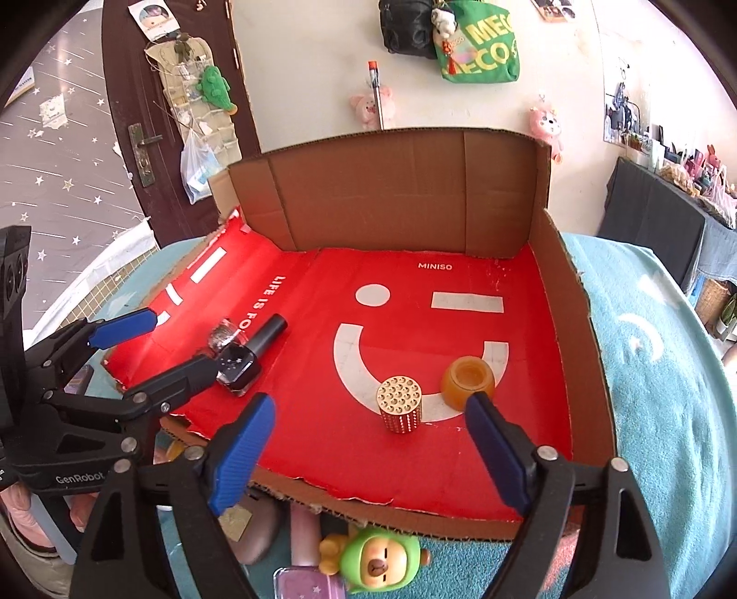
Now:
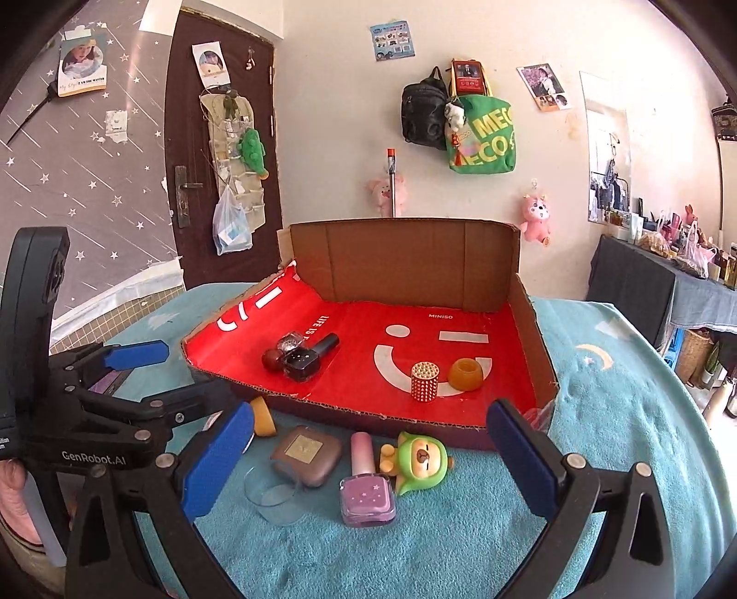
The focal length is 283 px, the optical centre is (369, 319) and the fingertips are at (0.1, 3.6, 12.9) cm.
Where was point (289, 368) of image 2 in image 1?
[218, 380]
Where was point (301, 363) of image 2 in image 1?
[231, 373]
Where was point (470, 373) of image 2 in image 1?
[473, 388]
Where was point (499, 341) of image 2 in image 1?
[518, 309]
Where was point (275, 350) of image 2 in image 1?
[208, 348]
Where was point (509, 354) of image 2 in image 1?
[533, 335]
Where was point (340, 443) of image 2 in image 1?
[275, 513]
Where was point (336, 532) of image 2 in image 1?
out of view
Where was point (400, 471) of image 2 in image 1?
[347, 578]
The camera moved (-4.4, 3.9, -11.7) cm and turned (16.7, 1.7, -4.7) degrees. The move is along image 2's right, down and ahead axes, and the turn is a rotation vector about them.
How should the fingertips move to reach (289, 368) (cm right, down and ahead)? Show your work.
In image 1: (218, 380)
Lens distortion: too large to triangulate
Depth ≈ 28.9 cm
Right of the camera ≈ -8.5 cm
Down from the camera ≈ 5.1 cm
Offset = (right, down, depth) - fingertips = (-8.5, 5.1, 28.9) - (0.1, 3.6, 12.9) = (-8.6, 1.5, 16.0) cm
Is that point where the fingertips would close? no
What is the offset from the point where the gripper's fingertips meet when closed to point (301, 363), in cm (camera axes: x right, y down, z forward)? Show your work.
In image 1: (231, 373)
Lens distortion: too large to triangulate
Depth ≈ 29.0 cm
Right of the camera ≈ -7.2 cm
Down from the camera ≈ 4.6 cm
Offset = (right, down, depth) - fingertips = (-7.2, 4.6, 29.0) - (0.1, 3.6, 12.9) = (-7.3, 1.0, 16.1) cm
Is that point where the fingertips would close? no
